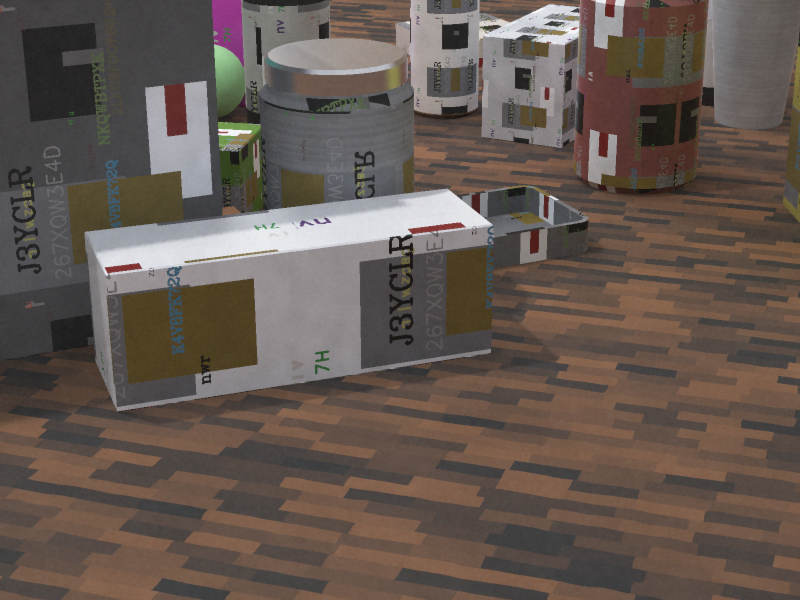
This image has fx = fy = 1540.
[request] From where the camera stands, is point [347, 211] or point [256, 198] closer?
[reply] point [347, 211]
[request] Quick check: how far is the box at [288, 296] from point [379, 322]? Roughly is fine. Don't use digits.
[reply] five centimetres
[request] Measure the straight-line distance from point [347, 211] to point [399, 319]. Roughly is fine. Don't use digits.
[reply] six centimetres
